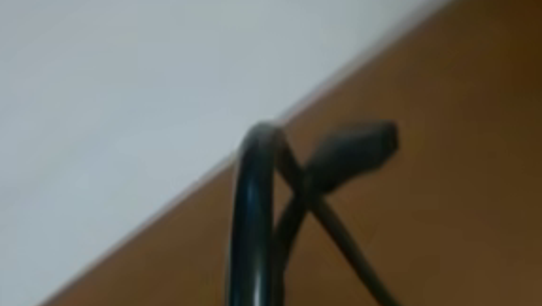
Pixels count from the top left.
1. In this picture, how far from the camera is the spot at pixel <140, 280>?
a) 28.2 cm b) 282.5 cm c) 60.7 cm d) 131.0 cm
c
2. Say the depth of the spot at pixel <497, 184>.
a) 103.3 cm b) 57.1 cm
b
3. Give me the depth of the spot at pixel <34, 6>.
a) 23.3 cm b) 104.2 cm c) 49.3 cm d) 220.3 cm
c
4. How far away does the spot at pixel <229, 133> sit from the point where this was shot?
a) 43.3 cm b) 104.2 cm c) 67.2 cm
c
5. Range to the spot at pixel <46, 59>?
a) 51.6 cm b) 110.5 cm
a
6. Is the separation between the spot at pixel <50, 89> and the camera under 22 cm?
a) No b) Yes
a
7. If I'm looking through this camera, how far away is the spot at pixel <446, 68>?
a) 129.5 cm b) 70.8 cm c) 236.8 cm
b
8. Measure the spot at pixel <50, 89> to the spot at pixel <229, 133>, straight line.
a) 44.2 cm b) 64.6 cm c) 20.7 cm d) 30.2 cm
c
